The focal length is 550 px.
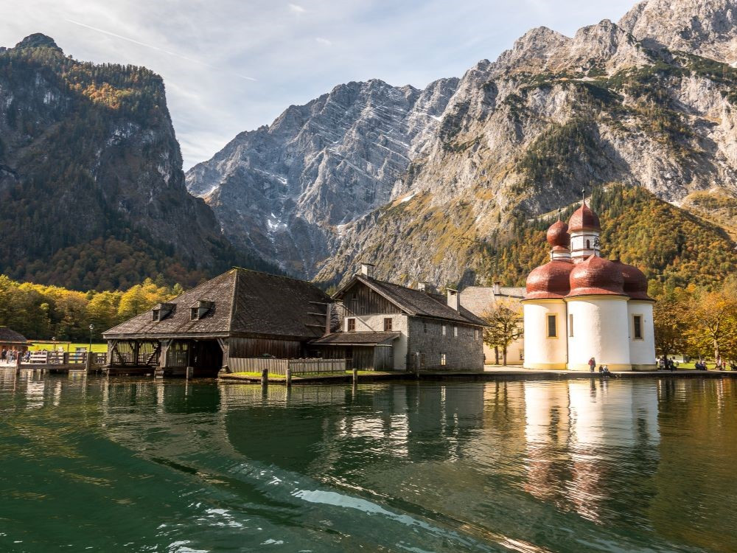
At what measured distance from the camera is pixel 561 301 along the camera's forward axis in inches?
2450

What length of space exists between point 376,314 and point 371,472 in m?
38.7

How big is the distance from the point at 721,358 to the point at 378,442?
7710 cm

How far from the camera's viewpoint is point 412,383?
145ft

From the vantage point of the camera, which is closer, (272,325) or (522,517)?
(522,517)

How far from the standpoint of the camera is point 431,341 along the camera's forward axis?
53.4m

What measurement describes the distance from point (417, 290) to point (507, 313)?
2016cm

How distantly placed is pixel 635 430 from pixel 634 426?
130cm

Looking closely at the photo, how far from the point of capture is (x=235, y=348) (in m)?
43.5

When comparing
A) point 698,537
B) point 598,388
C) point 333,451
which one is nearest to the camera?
point 698,537

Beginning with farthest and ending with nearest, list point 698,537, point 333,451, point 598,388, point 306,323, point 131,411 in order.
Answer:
point 306,323, point 598,388, point 131,411, point 333,451, point 698,537

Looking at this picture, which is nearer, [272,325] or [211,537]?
[211,537]

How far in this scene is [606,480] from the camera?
12.7m

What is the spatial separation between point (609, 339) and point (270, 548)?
183 feet

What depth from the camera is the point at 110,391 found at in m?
34.7

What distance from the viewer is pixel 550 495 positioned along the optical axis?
11.4 meters

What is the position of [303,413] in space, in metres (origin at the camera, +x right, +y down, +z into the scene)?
(-2.85, 5.98, 24.17)

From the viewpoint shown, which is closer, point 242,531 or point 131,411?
point 242,531

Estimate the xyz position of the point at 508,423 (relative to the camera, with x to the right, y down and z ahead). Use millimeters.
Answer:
(5590, 5854, 22000)

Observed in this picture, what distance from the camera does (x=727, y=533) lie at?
367 inches

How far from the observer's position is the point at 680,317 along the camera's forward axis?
3046 inches

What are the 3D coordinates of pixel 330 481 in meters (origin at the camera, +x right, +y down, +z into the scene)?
(-0.87, 4.67, 12.61)

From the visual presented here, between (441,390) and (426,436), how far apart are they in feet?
65.6
